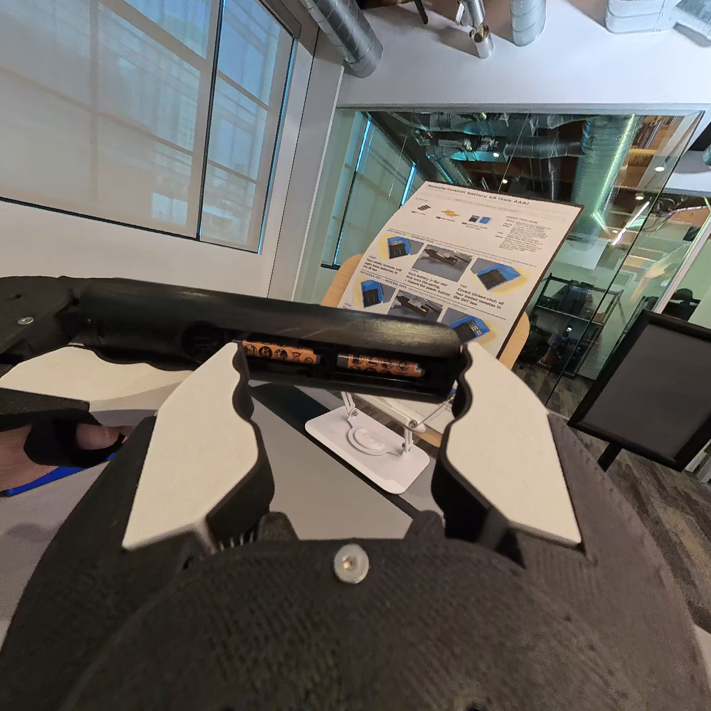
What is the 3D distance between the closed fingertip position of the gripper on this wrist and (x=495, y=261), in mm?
407

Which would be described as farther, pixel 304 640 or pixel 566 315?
pixel 566 315

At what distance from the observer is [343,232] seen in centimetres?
451.3

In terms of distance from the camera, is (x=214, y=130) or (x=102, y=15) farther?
(x=214, y=130)

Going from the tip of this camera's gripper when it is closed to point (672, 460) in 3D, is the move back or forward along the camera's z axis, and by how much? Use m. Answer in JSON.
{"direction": "forward", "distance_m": 0.546}

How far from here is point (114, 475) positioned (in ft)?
0.227

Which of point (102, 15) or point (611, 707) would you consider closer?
point (611, 707)

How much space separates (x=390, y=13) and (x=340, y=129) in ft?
3.146

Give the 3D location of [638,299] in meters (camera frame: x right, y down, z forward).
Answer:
(3.518, -0.703, 3.712)

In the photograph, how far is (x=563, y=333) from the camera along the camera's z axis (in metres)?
4.911

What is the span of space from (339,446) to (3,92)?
288.6 cm

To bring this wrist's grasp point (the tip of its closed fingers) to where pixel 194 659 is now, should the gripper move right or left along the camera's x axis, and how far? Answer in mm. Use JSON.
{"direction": "left", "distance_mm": 21}

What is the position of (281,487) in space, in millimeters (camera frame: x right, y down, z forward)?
(-107, 193, 435)

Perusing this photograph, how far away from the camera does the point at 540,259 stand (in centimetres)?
44.0

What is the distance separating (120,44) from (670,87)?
3.535m

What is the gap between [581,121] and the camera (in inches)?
123.39

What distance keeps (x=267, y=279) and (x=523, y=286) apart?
3.591 meters

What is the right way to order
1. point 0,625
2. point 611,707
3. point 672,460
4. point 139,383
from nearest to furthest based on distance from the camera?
point 611,707 < point 139,383 < point 0,625 < point 672,460

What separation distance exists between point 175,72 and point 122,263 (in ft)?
4.994

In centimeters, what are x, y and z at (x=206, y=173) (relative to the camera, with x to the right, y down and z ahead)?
(-136.4, -166.9, 273.6)

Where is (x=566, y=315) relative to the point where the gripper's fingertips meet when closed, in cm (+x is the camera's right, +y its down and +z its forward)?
(352.4, -66.0, 484.7)

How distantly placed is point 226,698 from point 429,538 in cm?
3.6

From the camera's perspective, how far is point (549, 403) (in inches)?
152.57

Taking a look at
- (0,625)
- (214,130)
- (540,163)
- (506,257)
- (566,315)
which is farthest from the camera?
(566,315)

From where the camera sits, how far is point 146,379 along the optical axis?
132 mm

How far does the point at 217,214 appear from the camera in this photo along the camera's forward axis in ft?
9.709

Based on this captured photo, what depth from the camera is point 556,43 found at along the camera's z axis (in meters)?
2.072
